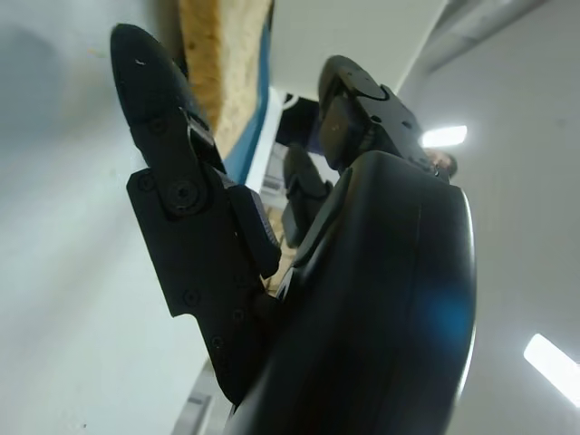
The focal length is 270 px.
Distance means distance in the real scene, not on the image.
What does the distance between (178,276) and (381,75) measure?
1.083 feet

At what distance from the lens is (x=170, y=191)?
0.071 m

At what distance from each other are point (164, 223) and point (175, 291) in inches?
0.72

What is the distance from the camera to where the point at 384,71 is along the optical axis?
0.309 metres

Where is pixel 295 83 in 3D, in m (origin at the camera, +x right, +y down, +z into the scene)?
(0.017, -0.161, 0.337)

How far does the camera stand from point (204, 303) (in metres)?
0.071

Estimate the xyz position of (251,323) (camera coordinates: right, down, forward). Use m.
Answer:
(-0.008, 0.028, 0.069)

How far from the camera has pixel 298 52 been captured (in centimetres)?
30.6

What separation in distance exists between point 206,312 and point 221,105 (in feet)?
0.368

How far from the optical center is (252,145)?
37.0 cm

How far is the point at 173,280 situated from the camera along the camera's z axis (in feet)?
0.236

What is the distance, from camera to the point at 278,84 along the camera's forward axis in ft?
1.124

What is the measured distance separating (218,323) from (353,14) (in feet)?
1.036

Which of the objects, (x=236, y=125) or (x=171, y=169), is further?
(x=236, y=125)

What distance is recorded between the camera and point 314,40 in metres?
0.295

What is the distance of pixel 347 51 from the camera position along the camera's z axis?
0.980 feet

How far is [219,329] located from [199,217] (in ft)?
0.097

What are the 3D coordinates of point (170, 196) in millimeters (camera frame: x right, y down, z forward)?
(-29, -5, 71)

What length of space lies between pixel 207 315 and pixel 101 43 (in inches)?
4.29
